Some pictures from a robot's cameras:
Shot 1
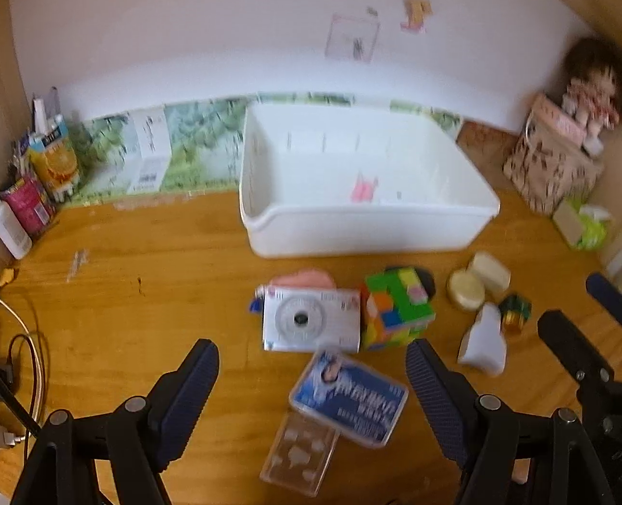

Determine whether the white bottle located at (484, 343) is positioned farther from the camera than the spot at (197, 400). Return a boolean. true
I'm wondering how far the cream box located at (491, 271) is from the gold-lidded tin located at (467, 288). 4.9 centimeters
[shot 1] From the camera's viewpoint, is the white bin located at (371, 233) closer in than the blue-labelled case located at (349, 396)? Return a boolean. false
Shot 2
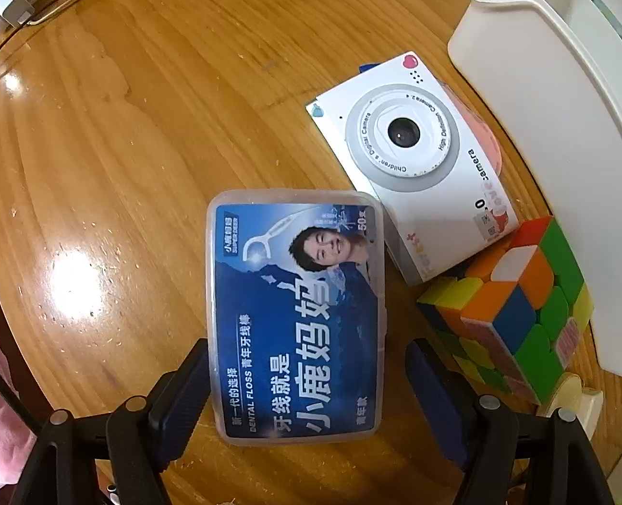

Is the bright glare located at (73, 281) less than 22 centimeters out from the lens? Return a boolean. true
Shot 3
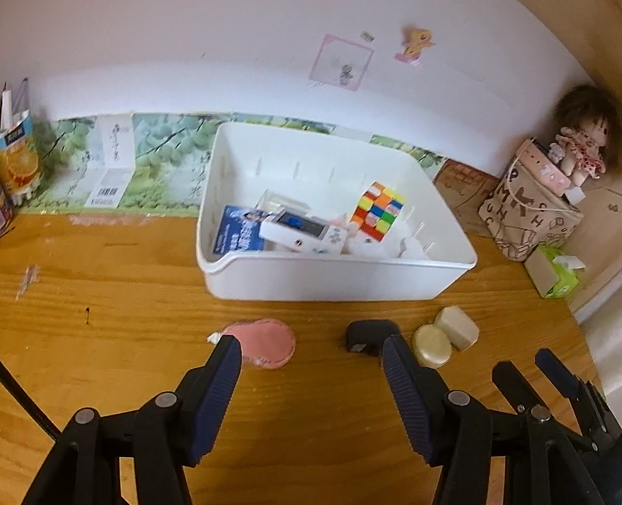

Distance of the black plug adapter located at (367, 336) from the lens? 28.3 centimeters
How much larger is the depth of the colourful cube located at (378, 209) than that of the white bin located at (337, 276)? 10.4 centimeters
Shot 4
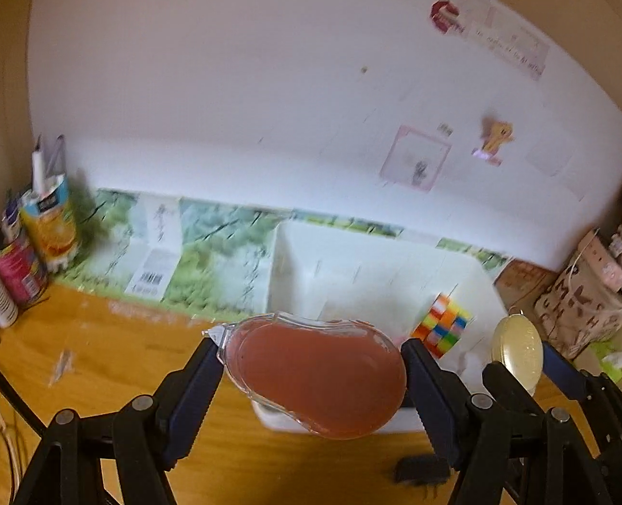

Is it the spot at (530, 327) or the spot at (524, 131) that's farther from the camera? the spot at (524, 131)
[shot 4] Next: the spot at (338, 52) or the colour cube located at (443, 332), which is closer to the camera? the spot at (338, 52)
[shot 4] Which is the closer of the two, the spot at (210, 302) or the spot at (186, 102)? the spot at (186, 102)
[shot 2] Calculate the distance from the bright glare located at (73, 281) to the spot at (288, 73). 14.4 centimeters
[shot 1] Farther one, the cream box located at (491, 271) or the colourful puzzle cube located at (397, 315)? the cream box
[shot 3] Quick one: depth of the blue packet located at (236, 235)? 31.0 centimeters
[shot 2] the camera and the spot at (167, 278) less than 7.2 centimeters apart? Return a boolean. false
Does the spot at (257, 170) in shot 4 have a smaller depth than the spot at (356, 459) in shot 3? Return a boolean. false
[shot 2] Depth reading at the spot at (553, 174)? 12.4 centimeters
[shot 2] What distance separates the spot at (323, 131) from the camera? 10.6 centimeters
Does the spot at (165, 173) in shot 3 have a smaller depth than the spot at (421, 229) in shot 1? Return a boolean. false
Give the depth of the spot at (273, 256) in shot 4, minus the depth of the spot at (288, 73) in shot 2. 18.7 centimeters
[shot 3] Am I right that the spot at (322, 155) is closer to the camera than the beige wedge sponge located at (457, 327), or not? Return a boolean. false
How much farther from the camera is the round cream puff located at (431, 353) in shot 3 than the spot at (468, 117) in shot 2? 17.5 centimeters
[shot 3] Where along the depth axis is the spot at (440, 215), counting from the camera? 38.0 centimeters
